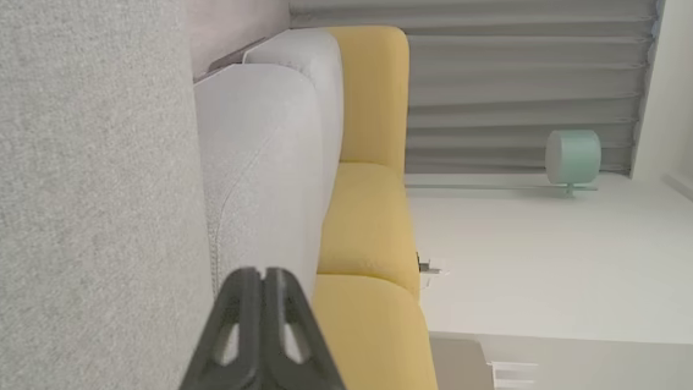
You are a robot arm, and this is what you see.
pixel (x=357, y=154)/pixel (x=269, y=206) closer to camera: pixel (x=269, y=206)
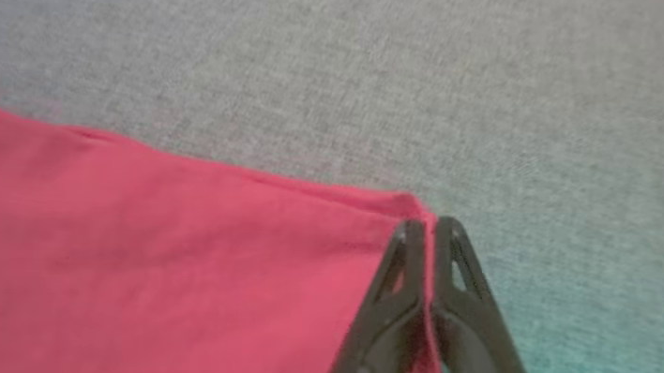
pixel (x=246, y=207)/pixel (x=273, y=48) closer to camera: pixel (x=246, y=207)
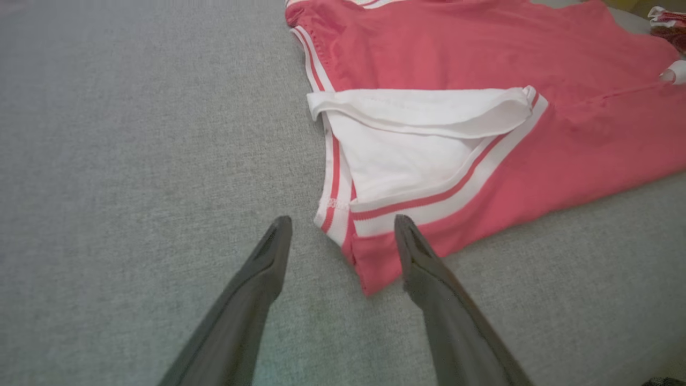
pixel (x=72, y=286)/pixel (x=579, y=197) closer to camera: pixel (x=72, y=286)
